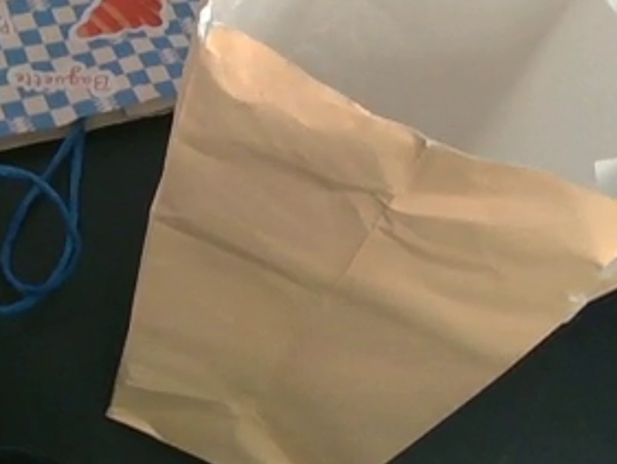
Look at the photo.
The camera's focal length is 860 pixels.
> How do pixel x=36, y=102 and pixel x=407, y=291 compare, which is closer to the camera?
That's pixel x=407, y=291.
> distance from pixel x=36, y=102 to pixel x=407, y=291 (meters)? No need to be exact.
Somewhere around 0.30 m.
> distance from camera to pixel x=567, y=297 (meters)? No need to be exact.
I'd estimate 0.21 m.
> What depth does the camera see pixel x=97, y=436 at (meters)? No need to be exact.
Maybe 0.40 m.
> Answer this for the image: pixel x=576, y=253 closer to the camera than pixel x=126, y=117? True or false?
True
